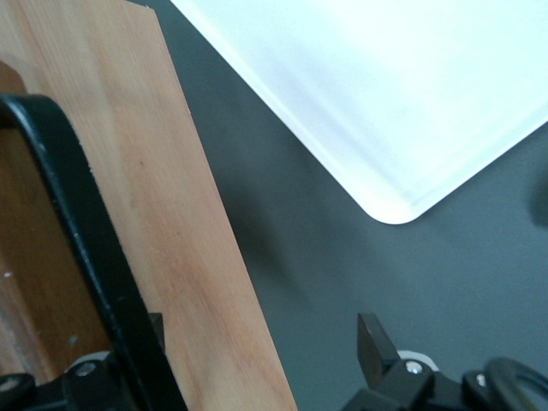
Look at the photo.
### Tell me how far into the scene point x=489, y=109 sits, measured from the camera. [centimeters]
Around 25.9 cm.

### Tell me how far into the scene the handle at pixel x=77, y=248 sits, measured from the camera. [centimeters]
Around 9.5 cm.

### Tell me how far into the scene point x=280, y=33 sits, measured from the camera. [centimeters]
Around 32.0 cm.

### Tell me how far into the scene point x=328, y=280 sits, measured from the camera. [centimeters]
Around 37.7 cm.

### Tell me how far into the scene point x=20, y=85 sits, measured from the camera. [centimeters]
Around 12.0 cm.

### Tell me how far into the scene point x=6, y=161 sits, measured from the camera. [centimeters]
Around 11.8 cm.

